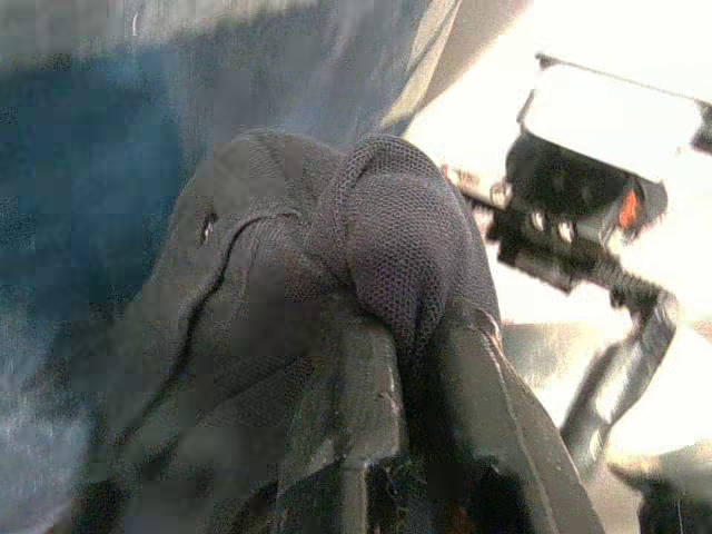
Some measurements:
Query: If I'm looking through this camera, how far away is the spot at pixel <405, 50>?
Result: 0.304 m.
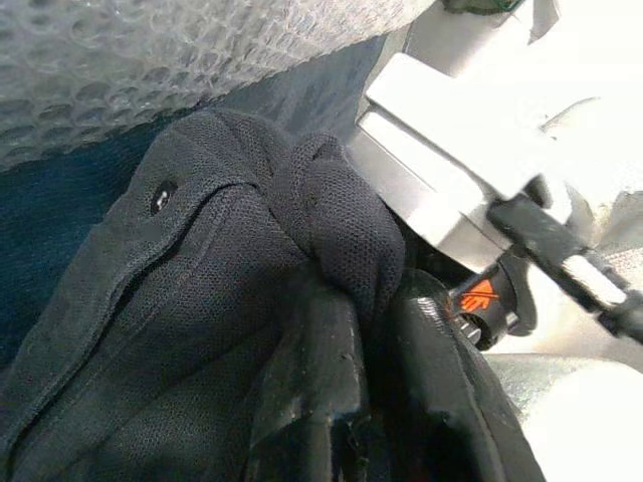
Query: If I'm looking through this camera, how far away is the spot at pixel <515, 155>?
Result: 0.072 m.
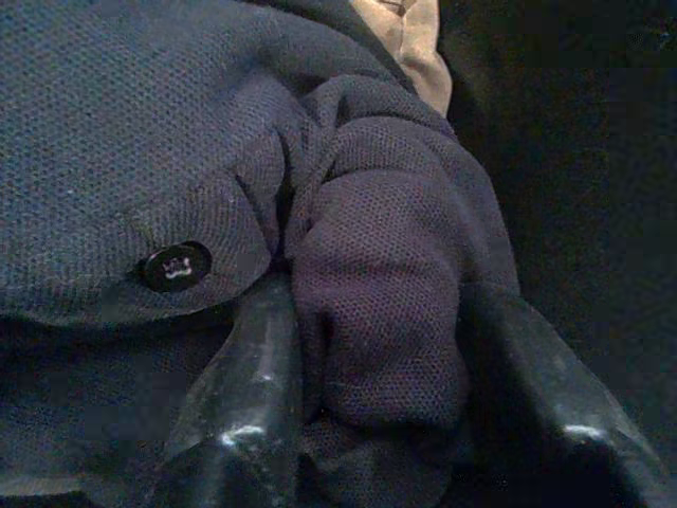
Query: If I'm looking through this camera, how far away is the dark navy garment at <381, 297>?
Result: 0.074 m.
